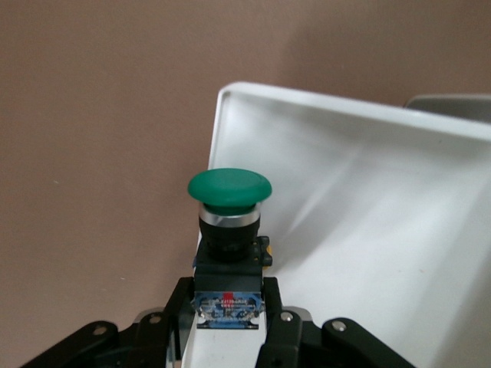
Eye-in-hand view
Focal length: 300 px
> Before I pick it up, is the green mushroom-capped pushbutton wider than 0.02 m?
yep
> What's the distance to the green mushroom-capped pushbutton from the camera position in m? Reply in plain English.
By my estimate, the green mushroom-capped pushbutton is 0.130 m from the camera.
